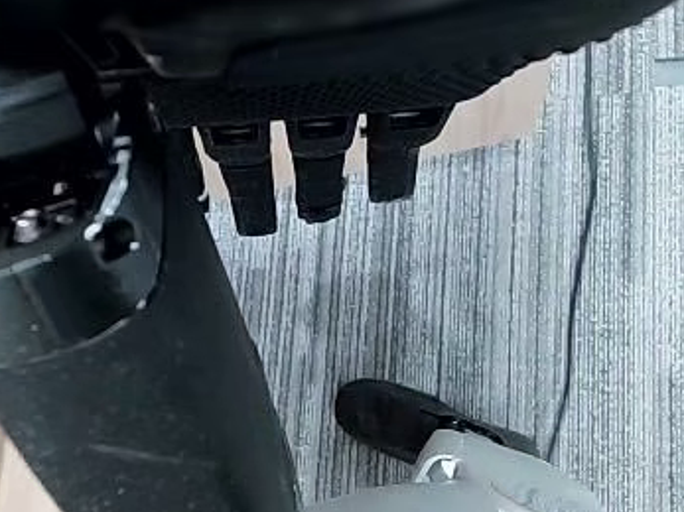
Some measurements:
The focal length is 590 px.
true distance the spot at pixel (405, 325) to the spot at pixel (202, 335)	567 millimeters
distance the spot at pixel (36, 367) to the spot at pixel (623, 457)	629 millimeters
the spot at pixel (608, 300) depth estimate	615 millimeters
the spot at pixel (537, 276) compared to the spot at pixel (36, 367), nearer	the spot at pixel (36, 367)
